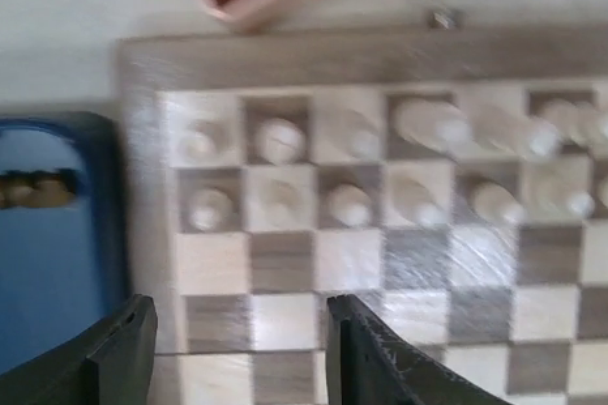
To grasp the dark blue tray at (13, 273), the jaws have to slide left.
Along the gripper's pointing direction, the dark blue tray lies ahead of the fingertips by 8.6 centimetres.
